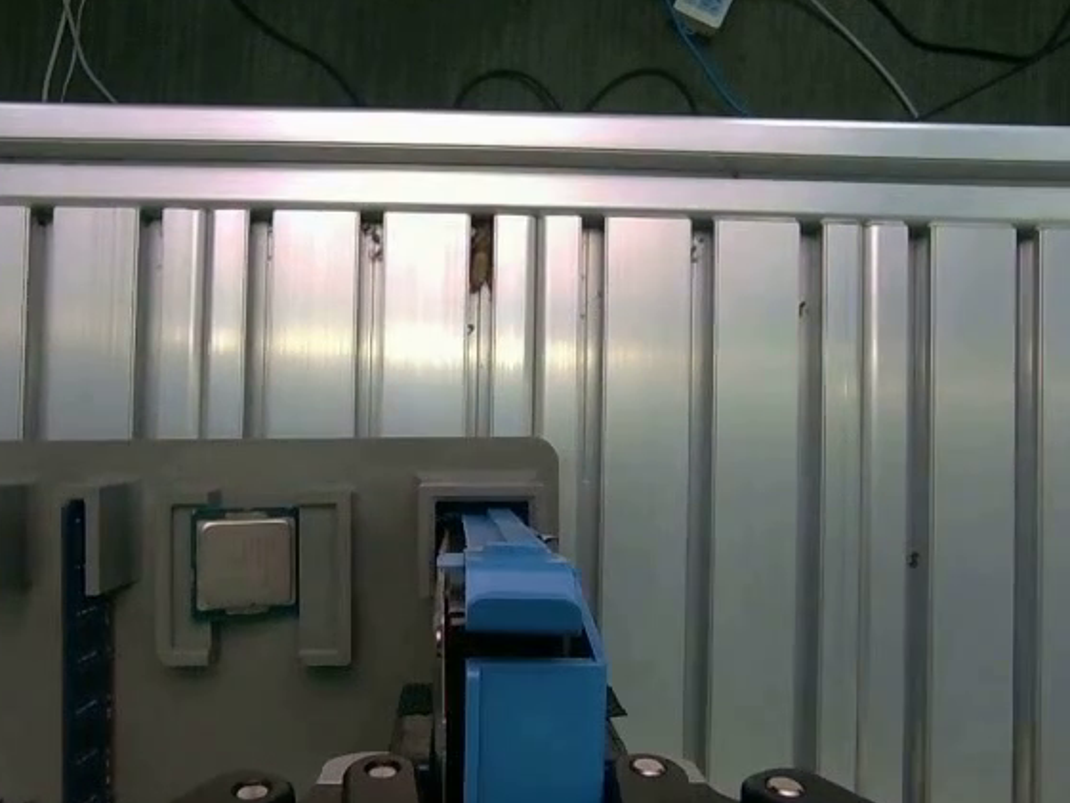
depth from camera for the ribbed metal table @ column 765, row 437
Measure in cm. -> 27 cm
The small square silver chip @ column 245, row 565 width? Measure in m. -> 0.03 m
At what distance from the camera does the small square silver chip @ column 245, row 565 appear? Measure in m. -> 0.25 m
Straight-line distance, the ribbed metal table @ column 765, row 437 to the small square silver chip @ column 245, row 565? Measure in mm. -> 188 mm
